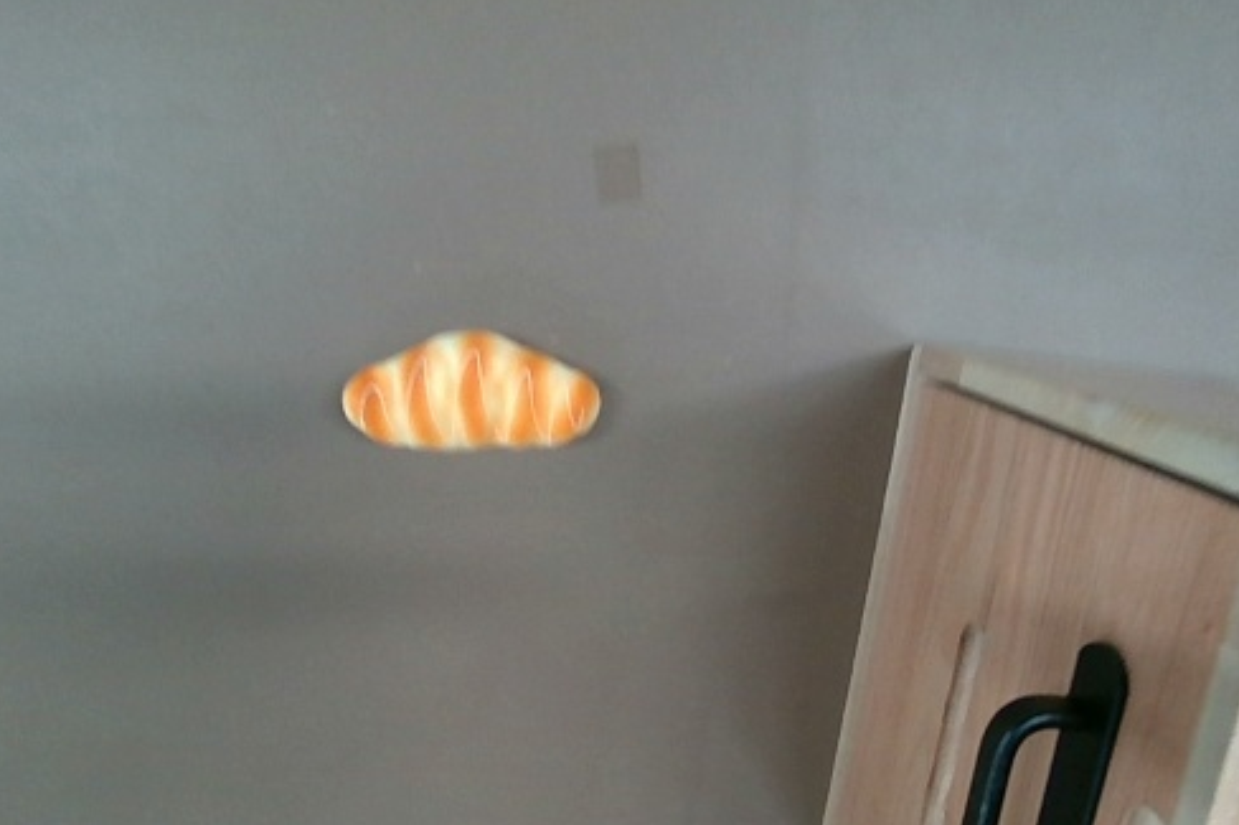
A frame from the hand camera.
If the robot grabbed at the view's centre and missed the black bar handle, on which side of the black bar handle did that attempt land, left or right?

left

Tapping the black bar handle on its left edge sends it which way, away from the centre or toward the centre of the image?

away from the centre

